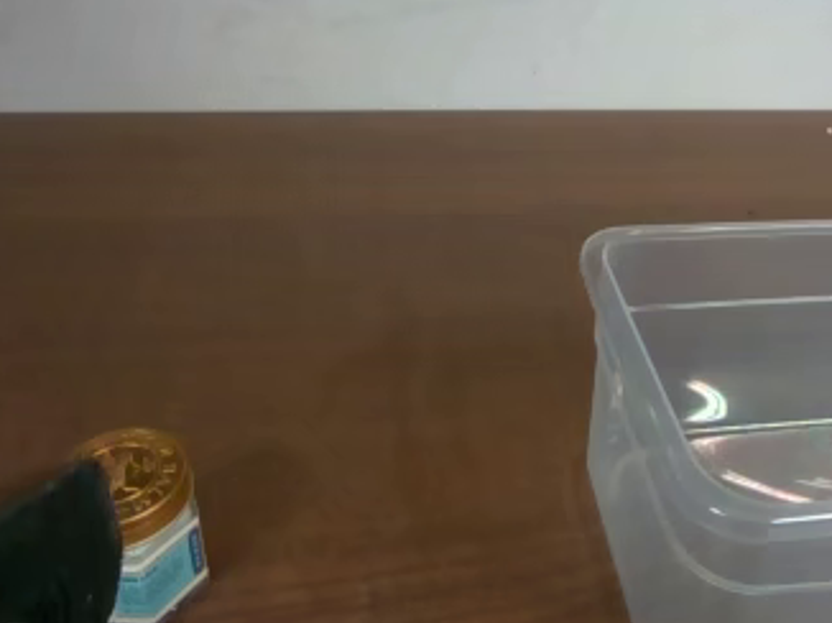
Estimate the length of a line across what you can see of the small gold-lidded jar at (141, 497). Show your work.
Real size ≈ 6.0 cm
Edges: (128, 430), (165, 616)
Apparent size = √((165 - 128)² + (616 - 430)²) = 190 px
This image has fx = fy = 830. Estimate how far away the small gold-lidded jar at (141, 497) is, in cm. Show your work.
Depth = focal length · real size / apparent size = 830 · 6.0 / 190 = 26.2 cm
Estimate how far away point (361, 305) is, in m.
0.41
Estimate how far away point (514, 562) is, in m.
0.29
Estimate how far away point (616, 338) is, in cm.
24.7
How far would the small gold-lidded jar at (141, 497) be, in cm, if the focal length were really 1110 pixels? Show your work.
Depth = focal length · real size / apparent size = 1110 · 6.0 / 190 = 35.1 cm
